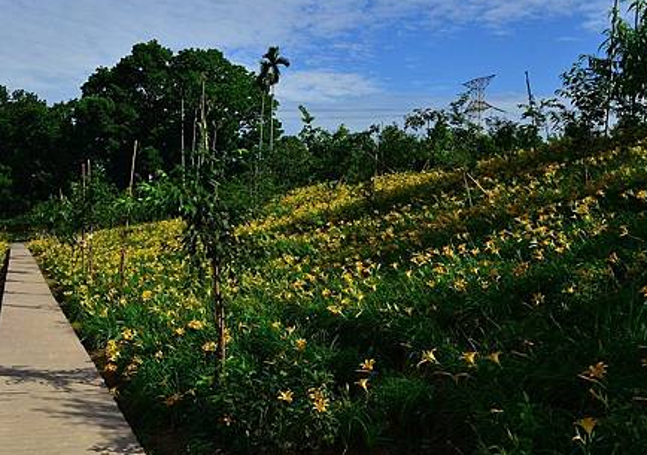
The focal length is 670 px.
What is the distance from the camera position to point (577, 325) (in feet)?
14.4

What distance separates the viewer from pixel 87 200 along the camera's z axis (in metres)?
11.7

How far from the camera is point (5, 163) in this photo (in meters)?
44.0

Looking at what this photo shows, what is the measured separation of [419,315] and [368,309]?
1.64 ft

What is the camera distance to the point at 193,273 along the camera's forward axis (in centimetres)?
611

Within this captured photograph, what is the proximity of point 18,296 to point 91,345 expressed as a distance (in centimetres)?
422

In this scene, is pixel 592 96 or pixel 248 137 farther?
pixel 248 137

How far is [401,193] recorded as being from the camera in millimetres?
12118

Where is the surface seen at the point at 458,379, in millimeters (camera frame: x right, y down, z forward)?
(805, 911, 4053)

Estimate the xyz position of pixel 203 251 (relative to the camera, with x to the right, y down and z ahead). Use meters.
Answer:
(-1.02, 0.20, 5.65)

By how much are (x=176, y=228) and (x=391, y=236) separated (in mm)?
8347

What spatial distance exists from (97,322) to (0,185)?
114ft

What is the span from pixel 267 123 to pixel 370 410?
35513 millimetres

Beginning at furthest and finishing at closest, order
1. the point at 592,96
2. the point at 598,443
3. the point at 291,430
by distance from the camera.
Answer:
the point at 592,96 → the point at 291,430 → the point at 598,443

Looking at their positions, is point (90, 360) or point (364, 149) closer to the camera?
point (90, 360)

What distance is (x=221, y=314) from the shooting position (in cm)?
498

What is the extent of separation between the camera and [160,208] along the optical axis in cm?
511

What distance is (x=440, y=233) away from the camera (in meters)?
8.15

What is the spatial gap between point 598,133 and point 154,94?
3250cm

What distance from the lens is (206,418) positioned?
14.5 ft

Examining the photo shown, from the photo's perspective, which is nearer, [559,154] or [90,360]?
[90,360]

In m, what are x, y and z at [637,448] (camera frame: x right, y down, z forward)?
(1.36, 0.96, 2.99)

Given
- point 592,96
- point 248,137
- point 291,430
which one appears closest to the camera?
point 291,430
